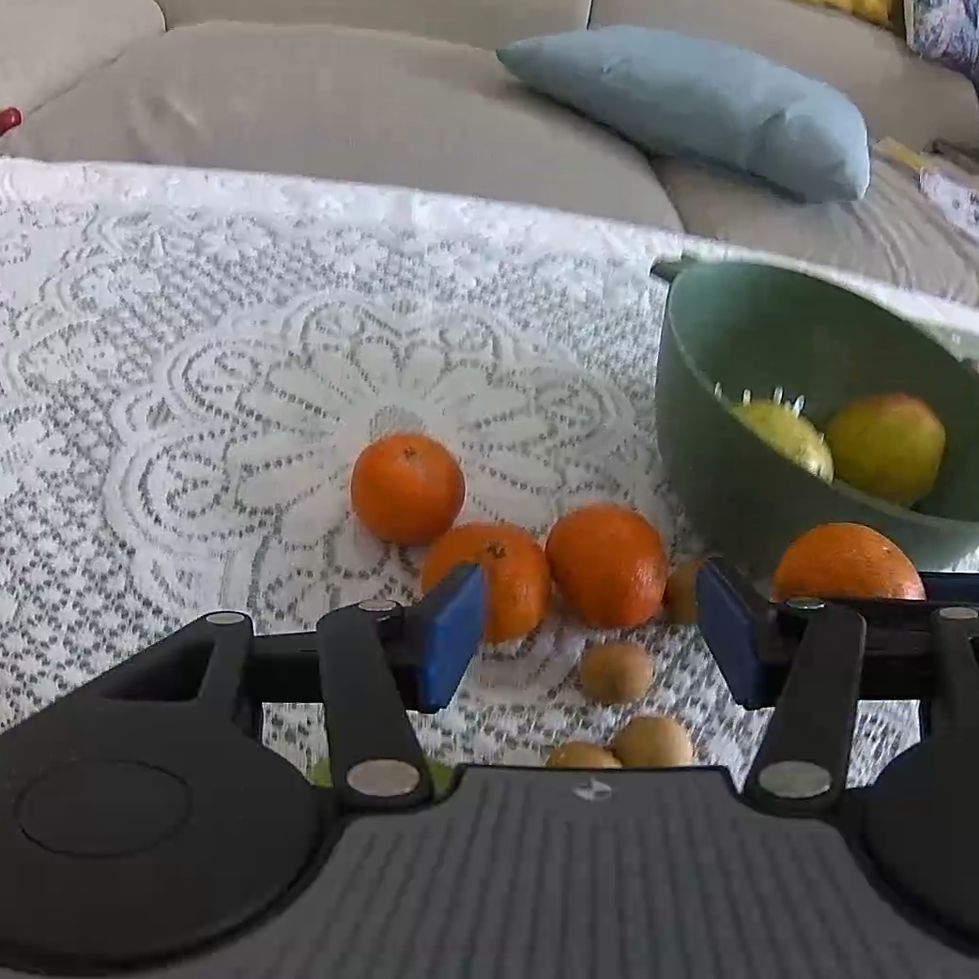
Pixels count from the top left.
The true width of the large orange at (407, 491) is 4 centimetres.
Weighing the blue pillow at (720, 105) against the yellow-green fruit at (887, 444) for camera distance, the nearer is the yellow-green fruit.
